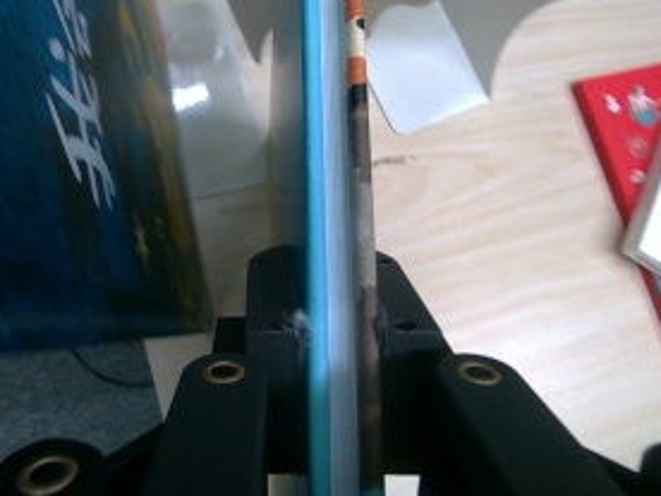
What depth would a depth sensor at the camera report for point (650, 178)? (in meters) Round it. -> 0.42 metres
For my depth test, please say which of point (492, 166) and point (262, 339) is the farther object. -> Point (492, 166)
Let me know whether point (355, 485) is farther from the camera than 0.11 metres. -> No
